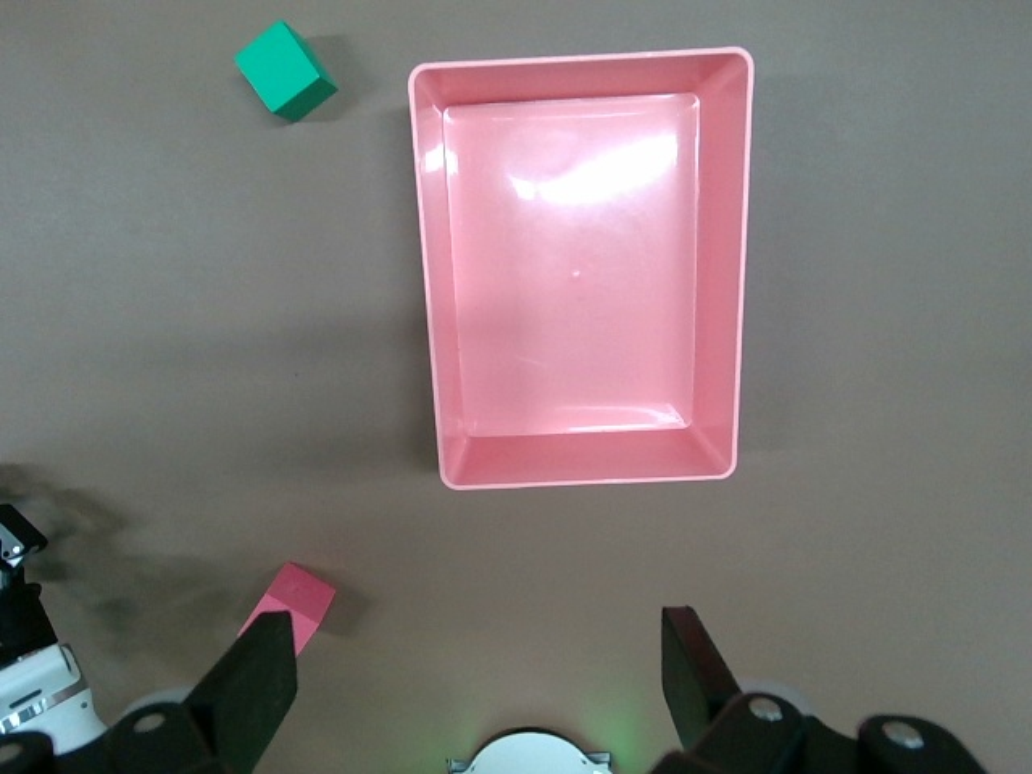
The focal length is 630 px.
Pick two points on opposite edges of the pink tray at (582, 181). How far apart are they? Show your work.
Actual size ≈ 32.2 cm
Opposite edges: (579, 57), (602, 481)
Apparent size = √((602 - 579)² + (481 - 57)²) = 425 px
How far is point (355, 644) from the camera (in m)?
0.670
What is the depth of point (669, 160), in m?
0.534
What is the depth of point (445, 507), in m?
0.625
